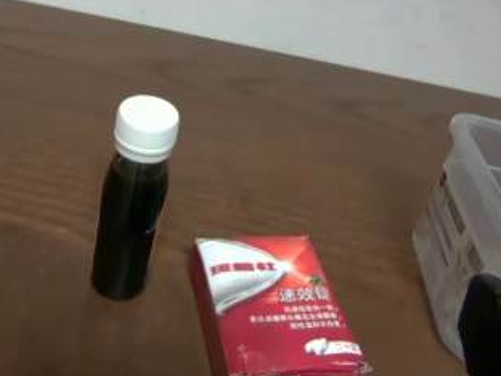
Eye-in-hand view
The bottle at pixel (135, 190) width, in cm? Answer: ~2.9 cm.
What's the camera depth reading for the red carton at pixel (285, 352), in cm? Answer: ~24.4 cm.
